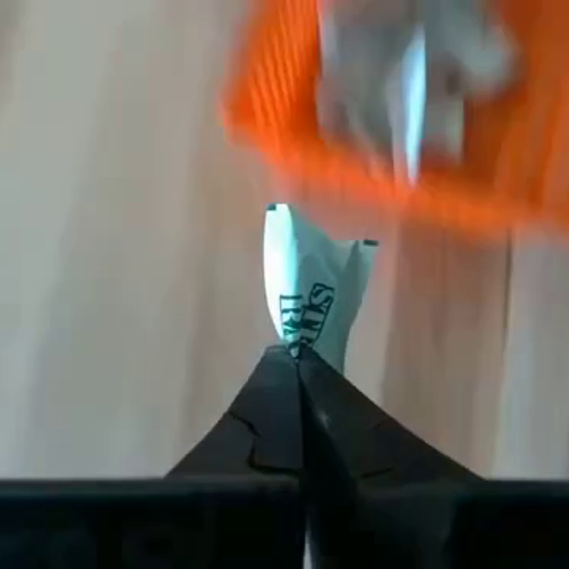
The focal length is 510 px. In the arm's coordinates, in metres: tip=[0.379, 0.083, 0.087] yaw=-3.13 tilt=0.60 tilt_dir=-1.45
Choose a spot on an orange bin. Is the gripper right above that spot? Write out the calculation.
Orange bin: at (438, 111)
Going straight down, the gripper lands at: (297, 396)
Gap right in the image ≈ 0.057 m
Gap up in the image ≈ 0.107 m
Image right, in the arm's axes = (cos(yaw), sin(yaw)) = (cos(-3.13), sin(-3.13)) = (-1.000, -0.012)
Image up, in the arm's axes = (-sin(yaw), cos(yaw)) = (0.012, -1.000)
Move = gap right · image right + gap up · image up = 0.057 · (-1.000, -0.012) + 0.107 · (0.012, -1.000) = (-0.056, -0.108) m
Target = tip + move = (0.379, 0.083) + (-0.056, -0.108) = (0.323, -0.025) m
Distance to move = √((-0.056)² + (-0.108)²) = 0.122 m
Lined up (within 0.02 m)? 0.122 ≥ 0.02, so no
